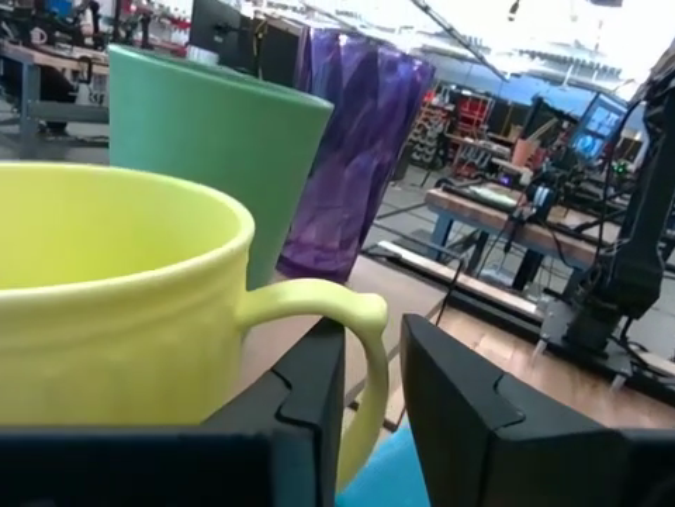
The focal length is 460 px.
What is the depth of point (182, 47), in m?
3.70
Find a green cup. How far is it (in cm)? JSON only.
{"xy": [220, 128], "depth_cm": 14.7}
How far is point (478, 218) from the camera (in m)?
1.72
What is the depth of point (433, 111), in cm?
529.0
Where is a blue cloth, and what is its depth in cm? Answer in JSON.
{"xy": [388, 485], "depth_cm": 30.9}
